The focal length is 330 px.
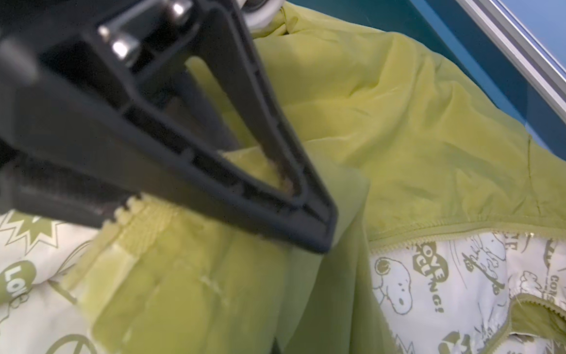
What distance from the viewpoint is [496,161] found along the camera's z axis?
0.320 metres

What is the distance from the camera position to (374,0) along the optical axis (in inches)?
19.71

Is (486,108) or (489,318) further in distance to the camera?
(486,108)

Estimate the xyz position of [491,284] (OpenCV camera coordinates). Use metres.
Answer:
(0.163, 0.077, 0.296)

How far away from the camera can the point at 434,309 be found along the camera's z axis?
0.265 meters

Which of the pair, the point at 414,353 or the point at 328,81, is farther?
the point at 328,81

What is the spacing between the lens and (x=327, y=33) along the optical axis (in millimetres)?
291

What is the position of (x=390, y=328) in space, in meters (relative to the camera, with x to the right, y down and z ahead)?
(0.071, 0.095, 0.251)

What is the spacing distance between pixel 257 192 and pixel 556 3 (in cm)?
52.9

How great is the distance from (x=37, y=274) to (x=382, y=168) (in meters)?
0.256

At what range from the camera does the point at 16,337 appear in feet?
0.577

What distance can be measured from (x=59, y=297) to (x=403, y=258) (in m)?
0.236

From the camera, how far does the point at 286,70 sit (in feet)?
0.886

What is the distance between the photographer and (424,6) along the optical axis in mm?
534

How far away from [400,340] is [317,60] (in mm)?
206

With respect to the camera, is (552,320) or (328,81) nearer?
(328,81)

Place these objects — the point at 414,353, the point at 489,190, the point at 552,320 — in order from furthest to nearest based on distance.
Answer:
the point at 552,320, the point at 489,190, the point at 414,353

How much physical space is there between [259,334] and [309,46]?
9.51 inches

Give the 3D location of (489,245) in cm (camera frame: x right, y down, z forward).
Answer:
(17.1, 5.1, 31.0)

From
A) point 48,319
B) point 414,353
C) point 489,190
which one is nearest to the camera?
point 48,319

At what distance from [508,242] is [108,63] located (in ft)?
1.189

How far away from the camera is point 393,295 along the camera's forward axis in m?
0.255

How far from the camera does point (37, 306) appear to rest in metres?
0.183
